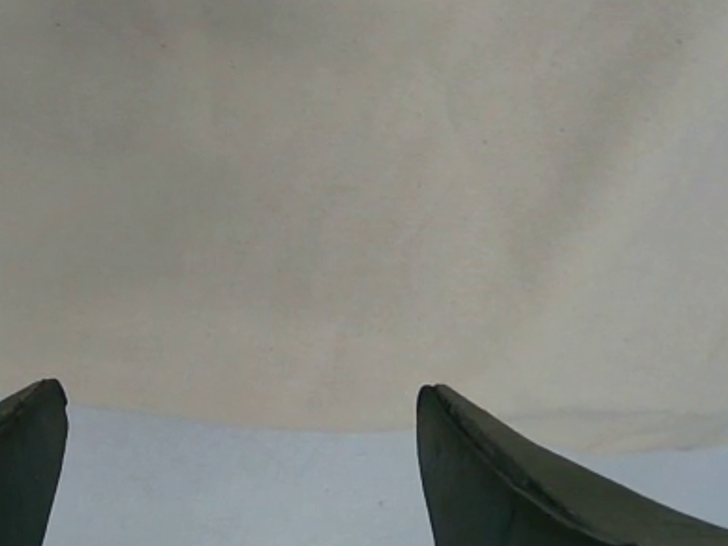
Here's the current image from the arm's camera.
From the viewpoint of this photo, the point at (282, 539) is 348 millimetres away.
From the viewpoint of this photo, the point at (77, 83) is 189 millimetres away.
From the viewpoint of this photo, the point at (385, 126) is 236 millimetres away.
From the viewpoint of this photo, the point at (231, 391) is 264 millimetres away.
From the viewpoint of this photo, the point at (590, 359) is 294 millimetres away.
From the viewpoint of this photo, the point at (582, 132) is 246 millimetres away.
